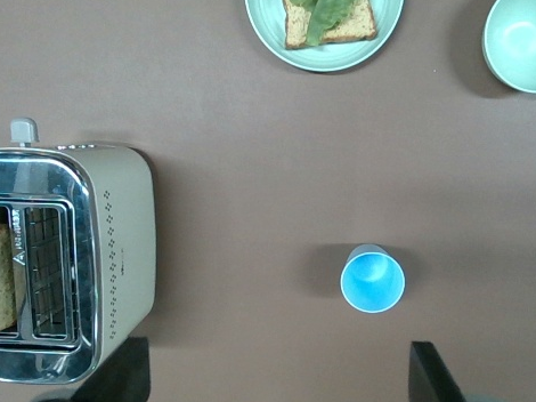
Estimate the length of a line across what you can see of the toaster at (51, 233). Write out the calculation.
Actual span ≈ 25.4 cm
Opposite edges: (48, 148), (57, 383)
Span in pixels = √((57 - 48)² + (383 - 148)²) = 235 px
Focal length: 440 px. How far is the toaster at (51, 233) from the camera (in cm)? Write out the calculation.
Distance from the camera = focal length × actual span / span in pixels = 440 × 25.4 / 235 = 47.6 cm
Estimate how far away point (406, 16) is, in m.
0.566
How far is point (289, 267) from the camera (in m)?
0.622
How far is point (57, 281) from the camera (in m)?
0.480
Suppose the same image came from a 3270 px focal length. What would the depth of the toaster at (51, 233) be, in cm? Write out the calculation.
Distance from the camera = focal length × actual span / span in pixels = 3270 × 25.4 / 235 = 353.4 cm
